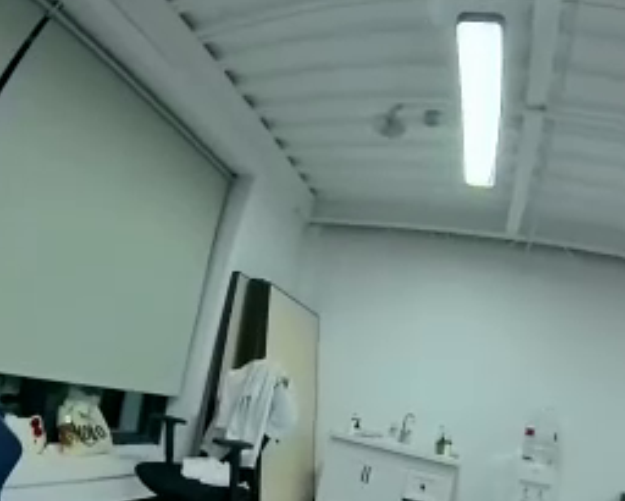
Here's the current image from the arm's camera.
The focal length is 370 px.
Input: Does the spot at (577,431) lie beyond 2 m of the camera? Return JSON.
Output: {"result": true}
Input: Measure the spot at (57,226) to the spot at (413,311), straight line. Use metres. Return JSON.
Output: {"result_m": 2.86}
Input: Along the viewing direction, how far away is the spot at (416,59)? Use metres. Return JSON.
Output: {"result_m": 2.18}
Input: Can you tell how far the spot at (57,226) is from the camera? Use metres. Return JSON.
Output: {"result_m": 1.95}
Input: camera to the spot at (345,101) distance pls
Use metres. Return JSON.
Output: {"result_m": 2.69}
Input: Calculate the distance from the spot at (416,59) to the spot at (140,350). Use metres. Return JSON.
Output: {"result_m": 2.55}
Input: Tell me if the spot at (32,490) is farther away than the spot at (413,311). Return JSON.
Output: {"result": false}
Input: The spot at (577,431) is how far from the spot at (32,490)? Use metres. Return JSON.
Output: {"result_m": 3.89}
